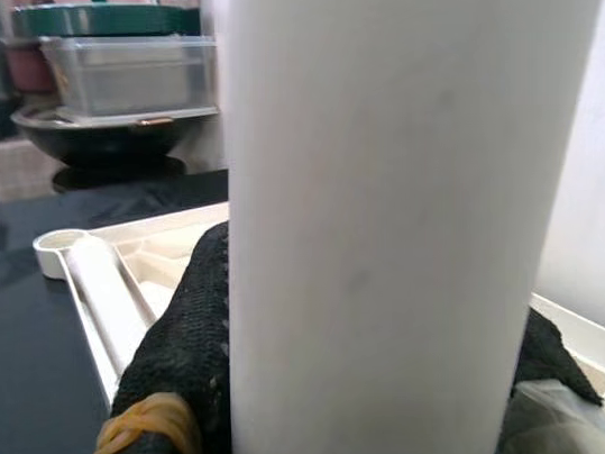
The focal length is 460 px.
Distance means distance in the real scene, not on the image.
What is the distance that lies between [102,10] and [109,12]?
0.037 ft

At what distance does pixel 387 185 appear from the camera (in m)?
0.055

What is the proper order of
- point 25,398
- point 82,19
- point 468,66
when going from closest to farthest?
point 468,66 → point 25,398 → point 82,19

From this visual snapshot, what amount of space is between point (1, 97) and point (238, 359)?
126.1 cm

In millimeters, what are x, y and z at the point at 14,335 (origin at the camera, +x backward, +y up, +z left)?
(-392, -96, 256)

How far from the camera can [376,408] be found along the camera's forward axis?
2.48 inches

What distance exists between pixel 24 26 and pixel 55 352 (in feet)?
2.328

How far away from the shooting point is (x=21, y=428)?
30.2cm

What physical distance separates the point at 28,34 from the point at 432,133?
987 mm

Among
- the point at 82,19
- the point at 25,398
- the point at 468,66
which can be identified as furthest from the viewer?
the point at 82,19

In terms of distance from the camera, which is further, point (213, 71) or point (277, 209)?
point (213, 71)

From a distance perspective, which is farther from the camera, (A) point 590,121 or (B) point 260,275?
(A) point 590,121

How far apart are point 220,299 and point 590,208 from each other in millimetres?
409

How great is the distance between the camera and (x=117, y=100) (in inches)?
32.19

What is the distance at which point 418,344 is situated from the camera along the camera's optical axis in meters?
0.061

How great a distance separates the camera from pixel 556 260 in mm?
419

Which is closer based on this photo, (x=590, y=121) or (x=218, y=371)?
(x=218, y=371)

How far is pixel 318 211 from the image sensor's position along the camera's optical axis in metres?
0.057

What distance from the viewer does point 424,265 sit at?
5.8 centimetres

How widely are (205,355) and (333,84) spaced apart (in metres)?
0.040

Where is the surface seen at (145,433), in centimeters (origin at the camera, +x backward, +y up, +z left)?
(-6.2, -2.9, 2.2)

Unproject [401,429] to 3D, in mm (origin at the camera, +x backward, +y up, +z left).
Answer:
(-64, -28, -14)

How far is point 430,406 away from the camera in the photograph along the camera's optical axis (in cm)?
6.4
